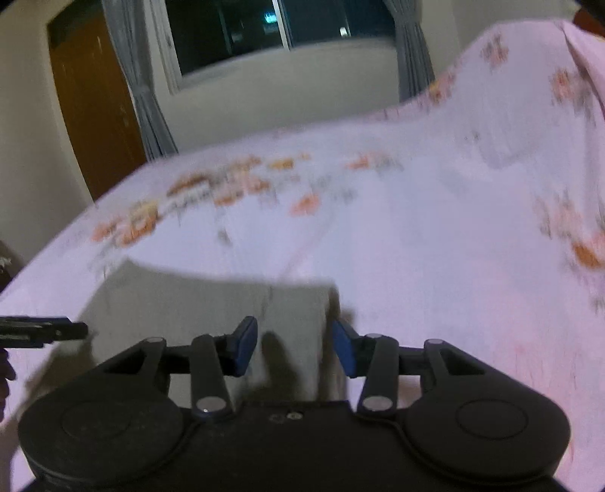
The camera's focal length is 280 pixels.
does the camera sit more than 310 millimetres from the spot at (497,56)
yes
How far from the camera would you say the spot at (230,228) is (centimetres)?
It's roughly 42.3 centimetres from the lens.
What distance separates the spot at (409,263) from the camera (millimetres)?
The camera is 275 millimetres from the spot at (409,263).
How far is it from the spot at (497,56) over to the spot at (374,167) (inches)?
Close to 17.3 inches.
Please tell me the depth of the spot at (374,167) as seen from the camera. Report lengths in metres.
Close to 0.499 metres.
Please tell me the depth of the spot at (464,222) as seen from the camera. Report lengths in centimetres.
Somewhere near 30.7 centimetres.
